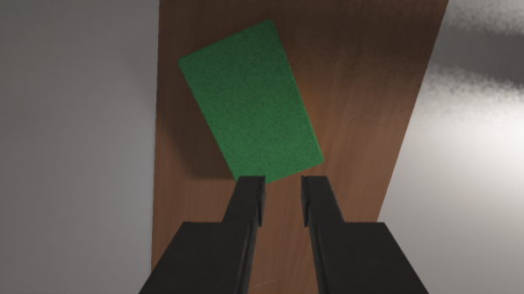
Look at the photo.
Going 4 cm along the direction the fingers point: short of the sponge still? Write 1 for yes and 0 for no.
1
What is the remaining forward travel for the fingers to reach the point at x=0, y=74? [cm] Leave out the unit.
9.7
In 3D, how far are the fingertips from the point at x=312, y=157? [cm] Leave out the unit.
8.2
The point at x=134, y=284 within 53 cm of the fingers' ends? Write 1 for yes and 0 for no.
1
